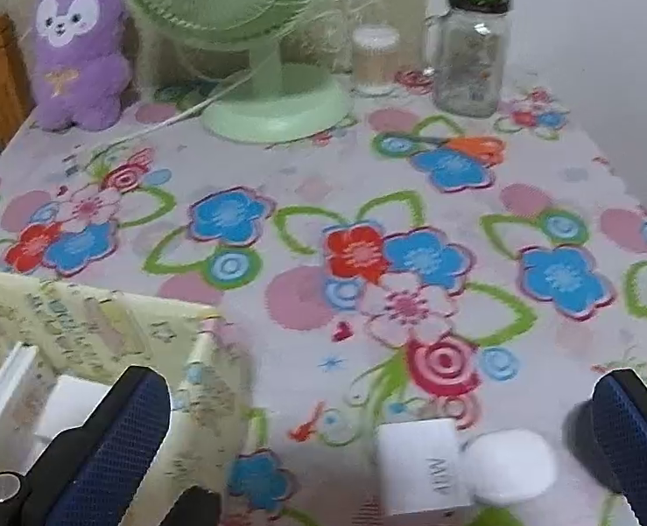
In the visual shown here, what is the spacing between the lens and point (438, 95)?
597 millimetres

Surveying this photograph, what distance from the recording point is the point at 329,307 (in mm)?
395

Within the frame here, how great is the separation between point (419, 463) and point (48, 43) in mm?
593

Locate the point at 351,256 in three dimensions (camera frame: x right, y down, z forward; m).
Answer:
(0.022, -0.005, 0.432)

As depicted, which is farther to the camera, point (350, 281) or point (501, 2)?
point (501, 2)

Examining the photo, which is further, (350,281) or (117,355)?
(350,281)

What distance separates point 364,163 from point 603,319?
275 millimetres

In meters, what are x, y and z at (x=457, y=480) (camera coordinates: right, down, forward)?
(0.069, 0.117, 0.266)

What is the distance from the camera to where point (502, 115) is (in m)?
0.593

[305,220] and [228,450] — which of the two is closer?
[228,450]

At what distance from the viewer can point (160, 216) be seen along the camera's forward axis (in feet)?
1.578

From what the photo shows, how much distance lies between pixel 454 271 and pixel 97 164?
0.394m

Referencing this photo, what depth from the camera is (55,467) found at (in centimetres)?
8.0

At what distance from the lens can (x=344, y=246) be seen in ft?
1.451

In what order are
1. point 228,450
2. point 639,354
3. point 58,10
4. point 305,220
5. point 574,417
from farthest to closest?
1. point 58,10
2. point 305,220
3. point 639,354
4. point 574,417
5. point 228,450

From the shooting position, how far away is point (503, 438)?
289 millimetres

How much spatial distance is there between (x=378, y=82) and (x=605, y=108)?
393 millimetres

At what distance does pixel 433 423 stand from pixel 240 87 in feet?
1.534

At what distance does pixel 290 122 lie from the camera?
564mm

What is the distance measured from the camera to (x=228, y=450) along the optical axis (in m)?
0.284

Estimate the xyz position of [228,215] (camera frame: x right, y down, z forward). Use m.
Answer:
(-0.086, -0.041, 0.477)

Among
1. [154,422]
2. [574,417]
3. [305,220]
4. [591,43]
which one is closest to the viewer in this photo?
[154,422]

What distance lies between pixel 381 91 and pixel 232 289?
0.352 metres
